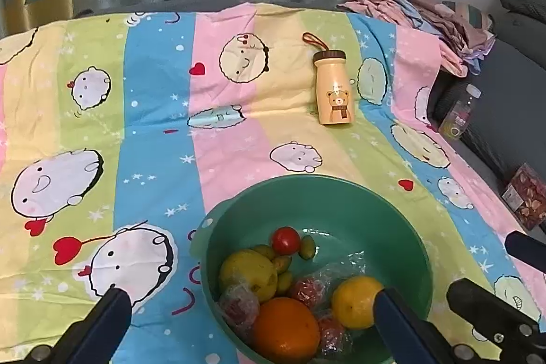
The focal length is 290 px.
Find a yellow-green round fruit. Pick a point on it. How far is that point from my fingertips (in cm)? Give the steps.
Where the fingertips would meet: at (255, 283), depth ≈ 13.1 cm
Yellow-green round fruit: at (245, 264), depth ≈ 25.4 cm
Ahead = object depth - fingertip depth = 25.4 - 13.1 = 12.3 cm
Right of the fingertips ≈ -0.9 cm
Down from the fingertips ≈ 1.6 cm
Total distance = sqrt(ahead^2 + right^2 + down^2) = sqrt(12.3^2 + (-0.9)^2 + 1.6^2) = 12.4 cm
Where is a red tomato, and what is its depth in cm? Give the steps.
Pixel: (284, 241)
Edges: (271, 240), (300, 240)
Size in the image = 300 - 271 = 29 px
Real size ≈ 3.2 cm
Depth = focal length * real size / size in the image = 290 * 3.2 / 29 = 32.0 cm
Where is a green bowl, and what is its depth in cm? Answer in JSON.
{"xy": [348, 220], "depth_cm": 31.8}
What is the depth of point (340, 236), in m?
0.329
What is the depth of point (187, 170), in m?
0.402
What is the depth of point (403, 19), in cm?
53.3
